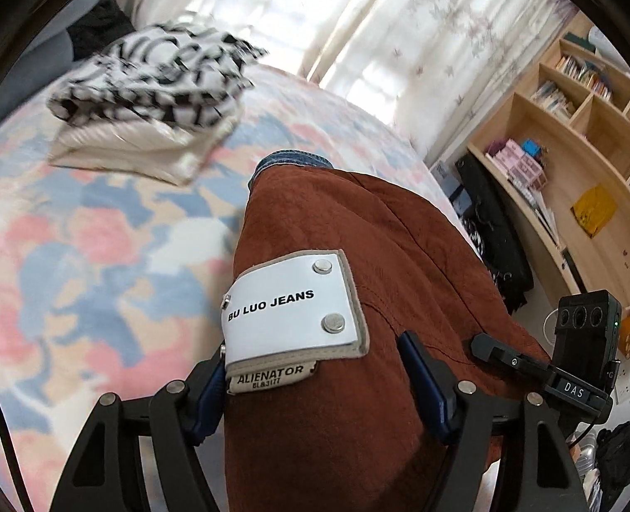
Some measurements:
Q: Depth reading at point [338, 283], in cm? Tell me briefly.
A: Roughly 10 centimeters.
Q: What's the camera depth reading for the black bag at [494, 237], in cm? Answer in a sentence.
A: That's 95 centimeters.
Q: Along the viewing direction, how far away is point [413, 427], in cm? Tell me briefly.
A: Estimated at 7 centimeters.
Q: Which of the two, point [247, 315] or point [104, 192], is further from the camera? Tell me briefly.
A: Point [104, 192].
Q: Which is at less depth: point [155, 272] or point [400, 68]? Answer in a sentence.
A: Point [155, 272] is closer to the camera.
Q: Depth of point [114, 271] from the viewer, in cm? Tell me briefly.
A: Close to 22 centimeters.
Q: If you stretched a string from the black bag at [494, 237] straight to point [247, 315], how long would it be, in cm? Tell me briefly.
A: approx 119 centimeters
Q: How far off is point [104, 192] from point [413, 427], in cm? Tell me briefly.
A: Close to 41 centimeters.
